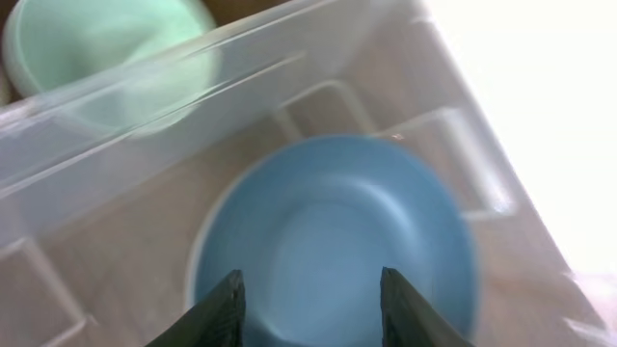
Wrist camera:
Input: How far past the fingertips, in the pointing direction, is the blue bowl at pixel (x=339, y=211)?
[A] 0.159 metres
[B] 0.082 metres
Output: [A] 0.159 metres
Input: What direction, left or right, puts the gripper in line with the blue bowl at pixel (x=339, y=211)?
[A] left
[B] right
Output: [B] right
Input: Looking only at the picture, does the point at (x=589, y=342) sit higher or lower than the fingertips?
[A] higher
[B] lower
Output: [B] lower
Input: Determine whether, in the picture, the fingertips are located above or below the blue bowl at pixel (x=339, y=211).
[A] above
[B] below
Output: [B] below
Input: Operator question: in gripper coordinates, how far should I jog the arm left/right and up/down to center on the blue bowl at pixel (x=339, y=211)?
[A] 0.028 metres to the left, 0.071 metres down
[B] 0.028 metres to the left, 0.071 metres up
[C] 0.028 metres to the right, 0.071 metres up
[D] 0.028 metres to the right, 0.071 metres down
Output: [D] 0.028 metres to the right, 0.071 metres down
